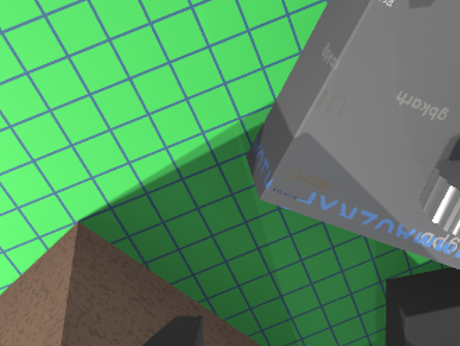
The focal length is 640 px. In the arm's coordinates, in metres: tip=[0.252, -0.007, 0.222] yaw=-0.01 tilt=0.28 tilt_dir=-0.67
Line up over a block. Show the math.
Block: at (445, 345)
Where the gripper would land: (254, 88)
Gap right in the picture ≈ 0.084 m
Gap up in the picture ≈ -0.129 m
Picture right, in the arm's axes = (cos(yaw), sin(yaw)) = (cos(-0.01), sin(-0.01)) = (1.000, -0.010)
Picture up, in the arm's axes = (-sin(yaw), cos(yaw)) = (0.010, 1.000)
Move = gap right × picture right + gap up × picture up = 0.084 × (1.000, -0.010) + (-0.129) × (0.010, 1.000) = (0.083, -0.130) m
Target = tip + move = (0.252, -0.007) + (0.083, -0.130) = (0.335, -0.137) m
Length of the move = √(0.083² + (-0.130)²) = 0.154 m
Lined up before moving (within 0.02 m)? 0.154 ≥ 0.02, so no
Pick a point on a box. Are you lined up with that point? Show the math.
Box: at (453, 63)
Where the gripper would land: (254, 88)
Gap right in the picture ≈ 0.067 m
Gap up in the picture ≈ 0.018 m
Picture right, in the arm's axes = (cos(yaw), sin(yaw)) = (cos(-0.01), sin(-0.01)) = (1.000, -0.010)
Picture up, in the arm's axes = (-sin(yaw), cos(yaw)) = (0.010, 1.000)
Move = gap right × picture right + gap up × picture up = 0.067 × (1.000, -0.010) + 0.018 × (0.010, 1.000) = (0.067, 0.017) m
Target = tip + move = (0.252, -0.007) + (0.067, 0.017) = (0.319, 0.010) m
Length of the move = √(0.067² + 0.017²) = 0.069 m
Lined up (within 0.02 m)? 0.069 ≥ 0.02, so no
